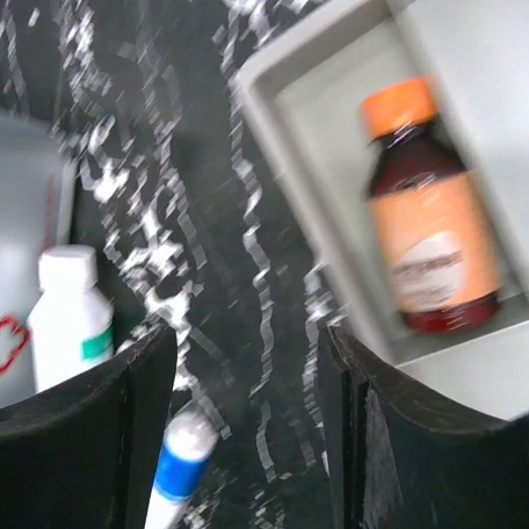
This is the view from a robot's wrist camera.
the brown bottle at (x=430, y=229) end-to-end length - 9.9cm.
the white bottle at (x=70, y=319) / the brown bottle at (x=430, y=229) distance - 20.0cm.
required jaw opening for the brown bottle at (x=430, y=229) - 3.9cm.
